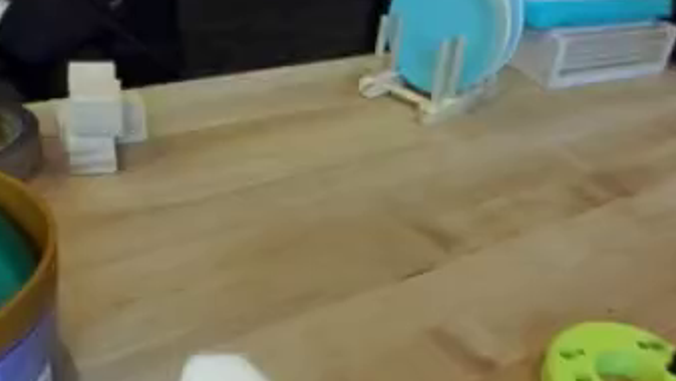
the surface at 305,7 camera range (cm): 342
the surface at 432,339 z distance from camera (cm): 42
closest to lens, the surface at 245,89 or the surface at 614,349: surface at 614,349
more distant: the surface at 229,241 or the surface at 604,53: surface at 604,53
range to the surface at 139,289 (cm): 43
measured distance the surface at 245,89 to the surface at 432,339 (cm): 34
